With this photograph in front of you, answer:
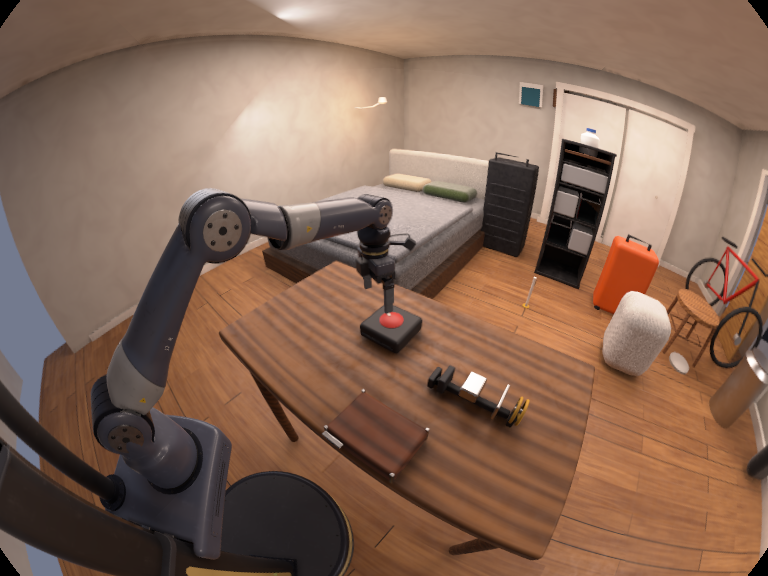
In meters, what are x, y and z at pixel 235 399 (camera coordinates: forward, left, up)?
(1.495, 0.936, -0.703)

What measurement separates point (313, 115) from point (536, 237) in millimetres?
3503

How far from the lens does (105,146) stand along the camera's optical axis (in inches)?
54.77

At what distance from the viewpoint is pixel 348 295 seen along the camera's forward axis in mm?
1003

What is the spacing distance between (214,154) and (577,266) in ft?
13.934

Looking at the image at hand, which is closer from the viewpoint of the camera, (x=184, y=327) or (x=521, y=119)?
(x=184, y=327)

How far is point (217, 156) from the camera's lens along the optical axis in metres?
2.444

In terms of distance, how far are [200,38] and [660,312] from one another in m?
4.673

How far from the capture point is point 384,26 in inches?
90.67

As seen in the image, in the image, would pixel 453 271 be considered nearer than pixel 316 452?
No

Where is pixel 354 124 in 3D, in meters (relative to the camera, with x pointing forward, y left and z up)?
(3.848, 0.462, 2.559)

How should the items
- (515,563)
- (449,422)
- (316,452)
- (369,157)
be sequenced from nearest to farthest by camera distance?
(449,422)
(515,563)
(316,452)
(369,157)

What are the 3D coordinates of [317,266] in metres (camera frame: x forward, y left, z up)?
(2.290, 0.556, 0.180)

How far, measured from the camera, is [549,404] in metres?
0.592

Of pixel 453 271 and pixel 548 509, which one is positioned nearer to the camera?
pixel 548 509

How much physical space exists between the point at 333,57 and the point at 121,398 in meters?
4.390

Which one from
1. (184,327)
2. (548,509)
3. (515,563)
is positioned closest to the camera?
(548,509)

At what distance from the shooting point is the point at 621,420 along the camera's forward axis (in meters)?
1.206

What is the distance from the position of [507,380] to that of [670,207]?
444.6 centimetres

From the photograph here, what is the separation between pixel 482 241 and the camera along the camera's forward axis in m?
3.079

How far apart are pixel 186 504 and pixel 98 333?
3020 millimetres

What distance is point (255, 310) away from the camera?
932 millimetres

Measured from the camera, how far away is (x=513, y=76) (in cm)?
316.7
